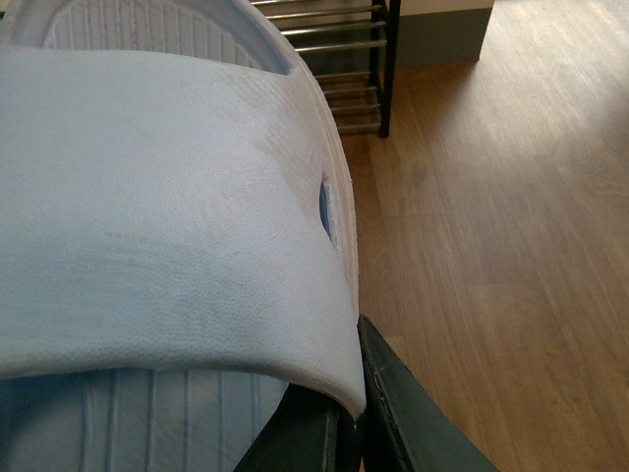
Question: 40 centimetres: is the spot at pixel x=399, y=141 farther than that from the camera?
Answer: Yes.

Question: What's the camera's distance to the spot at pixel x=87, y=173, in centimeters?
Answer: The camera is 6.2 centimetres from the spot at pixel x=87, y=173.

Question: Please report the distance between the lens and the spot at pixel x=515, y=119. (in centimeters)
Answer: It's roughly 82.5 centimetres from the lens.

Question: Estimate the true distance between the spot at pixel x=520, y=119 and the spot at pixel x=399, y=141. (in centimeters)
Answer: Around 27.0 centimetres, point to point.

